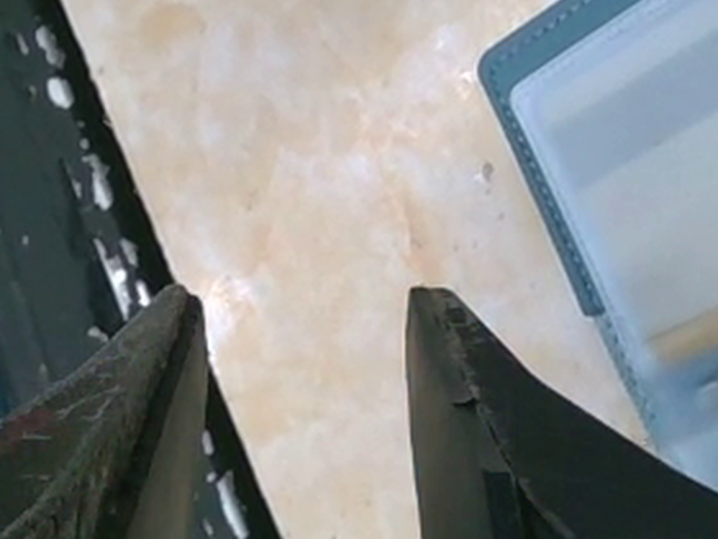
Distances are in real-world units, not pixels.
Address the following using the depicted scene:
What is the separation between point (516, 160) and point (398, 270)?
0.04 metres

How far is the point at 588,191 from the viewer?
205mm

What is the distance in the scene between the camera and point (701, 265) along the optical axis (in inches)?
7.57

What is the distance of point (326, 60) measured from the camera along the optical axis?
0.25 m

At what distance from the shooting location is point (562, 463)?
8.9 cm

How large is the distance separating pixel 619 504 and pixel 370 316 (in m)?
0.16

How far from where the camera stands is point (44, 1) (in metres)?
0.32

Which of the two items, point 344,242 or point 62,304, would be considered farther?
point 62,304

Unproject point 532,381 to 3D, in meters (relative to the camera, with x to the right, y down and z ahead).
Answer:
(0.017, 0.011, 0.110)

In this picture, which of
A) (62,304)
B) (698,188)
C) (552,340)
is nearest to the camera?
(698,188)

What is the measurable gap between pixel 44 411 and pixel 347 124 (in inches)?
6.18

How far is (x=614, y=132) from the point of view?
0.664 ft

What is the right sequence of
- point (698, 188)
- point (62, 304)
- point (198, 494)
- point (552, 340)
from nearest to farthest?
point (698, 188)
point (552, 340)
point (198, 494)
point (62, 304)

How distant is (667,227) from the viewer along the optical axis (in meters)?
0.20

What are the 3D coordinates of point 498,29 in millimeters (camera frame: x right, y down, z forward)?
(29, -50, 227)

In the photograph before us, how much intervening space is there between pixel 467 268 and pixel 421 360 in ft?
0.34

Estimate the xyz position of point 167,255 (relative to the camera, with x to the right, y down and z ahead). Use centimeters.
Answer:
(-4.8, -0.4, 27.9)

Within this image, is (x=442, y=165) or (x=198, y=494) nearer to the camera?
(x=442, y=165)

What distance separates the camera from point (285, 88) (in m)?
0.26

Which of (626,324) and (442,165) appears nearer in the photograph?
(626,324)

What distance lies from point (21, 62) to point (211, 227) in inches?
3.58

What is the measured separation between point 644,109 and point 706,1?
0.02 metres

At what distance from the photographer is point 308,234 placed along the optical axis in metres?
0.25
